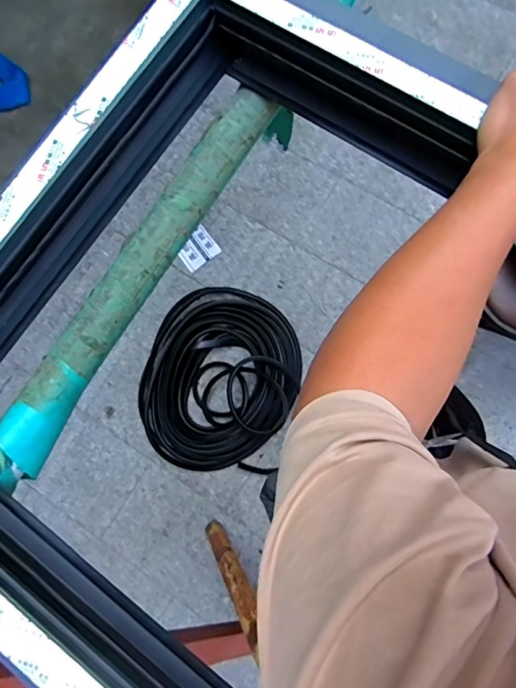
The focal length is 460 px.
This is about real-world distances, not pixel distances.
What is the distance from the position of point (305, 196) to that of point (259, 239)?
227mm

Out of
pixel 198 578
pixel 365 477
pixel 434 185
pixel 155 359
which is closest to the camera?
pixel 365 477

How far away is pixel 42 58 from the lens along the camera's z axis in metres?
1.725

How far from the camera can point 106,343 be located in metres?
0.482

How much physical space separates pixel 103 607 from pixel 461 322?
0.389m

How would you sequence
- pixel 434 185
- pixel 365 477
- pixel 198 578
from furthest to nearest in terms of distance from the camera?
1. pixel 198 578
2. pixel 434 185
3. pixel 365 477

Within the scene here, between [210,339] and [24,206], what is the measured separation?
1079mm

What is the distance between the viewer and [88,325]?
47.3 cm

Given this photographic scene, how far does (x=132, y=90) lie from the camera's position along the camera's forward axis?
449 mm

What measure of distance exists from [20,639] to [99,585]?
7.7 centimetres

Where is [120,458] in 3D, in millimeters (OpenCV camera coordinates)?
(-448, 372, 1499)

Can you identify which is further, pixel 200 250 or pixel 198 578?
pixel 200 250

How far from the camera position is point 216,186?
505 millimetres

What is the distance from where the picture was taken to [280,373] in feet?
4.695

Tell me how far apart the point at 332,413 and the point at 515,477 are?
0.730 ft

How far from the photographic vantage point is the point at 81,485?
148.9cm

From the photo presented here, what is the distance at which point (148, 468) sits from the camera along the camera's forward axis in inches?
58.58

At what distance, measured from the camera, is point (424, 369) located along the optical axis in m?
0.299

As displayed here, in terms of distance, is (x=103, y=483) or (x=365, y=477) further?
(x=103, y=483)

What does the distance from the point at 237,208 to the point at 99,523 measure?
44.91 inches

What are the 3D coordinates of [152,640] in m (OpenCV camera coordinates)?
(-0.094, 0.263, 0.409)

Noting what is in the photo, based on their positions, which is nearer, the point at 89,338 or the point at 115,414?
the point at 89,338

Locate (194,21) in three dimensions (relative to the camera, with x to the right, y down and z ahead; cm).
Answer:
(-6.4, -32.6, 46.7)
